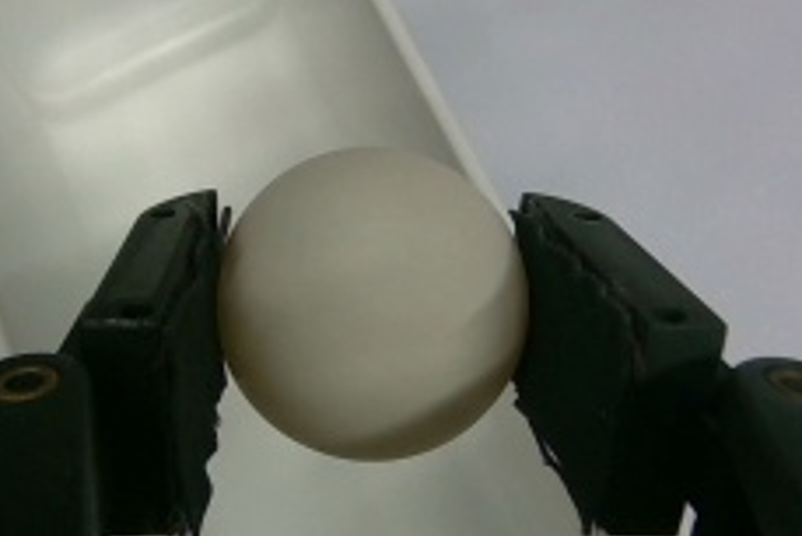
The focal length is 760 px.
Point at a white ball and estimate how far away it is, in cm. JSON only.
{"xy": [372, 299], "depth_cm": 9.1}
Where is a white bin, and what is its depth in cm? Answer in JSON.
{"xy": [82, 57], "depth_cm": 25.4}
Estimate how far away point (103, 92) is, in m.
0.25
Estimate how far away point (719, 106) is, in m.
0.23
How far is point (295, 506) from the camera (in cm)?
21.7
